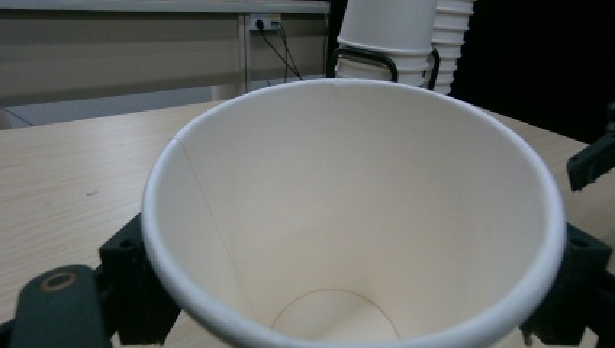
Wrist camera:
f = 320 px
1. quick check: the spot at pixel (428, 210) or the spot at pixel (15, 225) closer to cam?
spot at pixel (428, 210)
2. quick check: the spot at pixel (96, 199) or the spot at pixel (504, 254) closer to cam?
spot at pixel (504, 254)
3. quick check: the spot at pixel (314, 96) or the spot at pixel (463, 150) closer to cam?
spot at pixel (463, 150)
